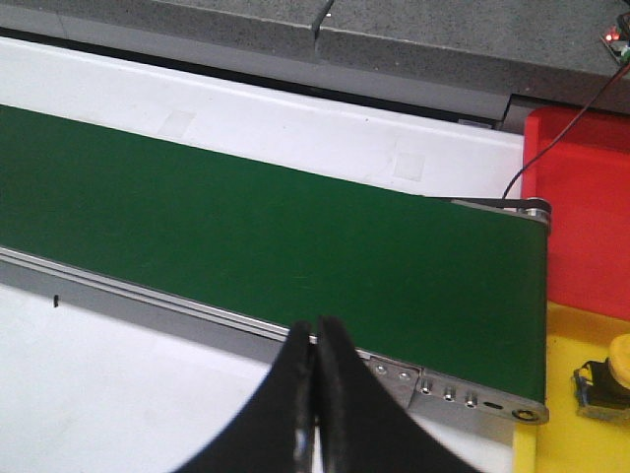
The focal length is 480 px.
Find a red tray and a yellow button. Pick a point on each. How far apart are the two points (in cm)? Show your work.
Red tray: at (583, 176), depth ≈ 51.8 cm
Yellow button: at (620, 345), depth ≈ 32.1 cm
Difference across the image ≈ 15.5 cm
Depth difference = 51.8 - 32.1 = 19.7 cm
Total distance = √(difference across the image² + depth difference²) = √(15.5² + 19.7²) = 25.1 cm
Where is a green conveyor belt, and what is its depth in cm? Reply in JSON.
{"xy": [434, 283], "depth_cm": 35.5}
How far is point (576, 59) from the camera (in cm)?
49.1
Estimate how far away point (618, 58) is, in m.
0.485
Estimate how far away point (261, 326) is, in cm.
34.0
